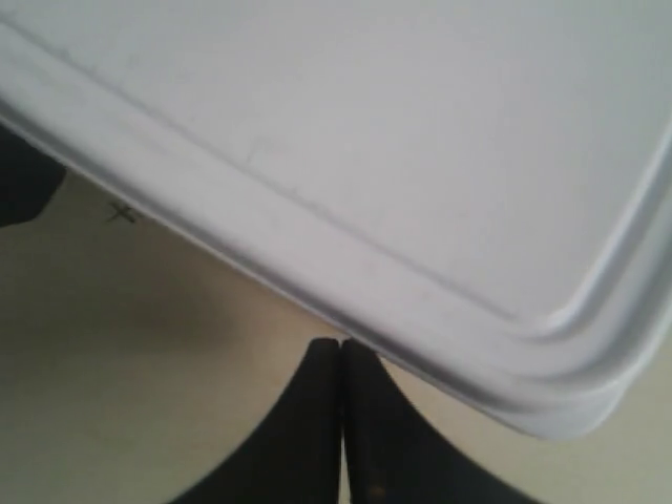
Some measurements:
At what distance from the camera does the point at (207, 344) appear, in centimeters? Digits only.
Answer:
15.3
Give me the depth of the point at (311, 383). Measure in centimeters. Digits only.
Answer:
9.3
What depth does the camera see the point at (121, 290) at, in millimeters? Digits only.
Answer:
156
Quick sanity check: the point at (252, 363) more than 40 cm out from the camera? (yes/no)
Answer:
No.
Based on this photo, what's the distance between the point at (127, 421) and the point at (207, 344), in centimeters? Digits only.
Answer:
2.9
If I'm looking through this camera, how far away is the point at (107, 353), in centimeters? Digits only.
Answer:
15.1
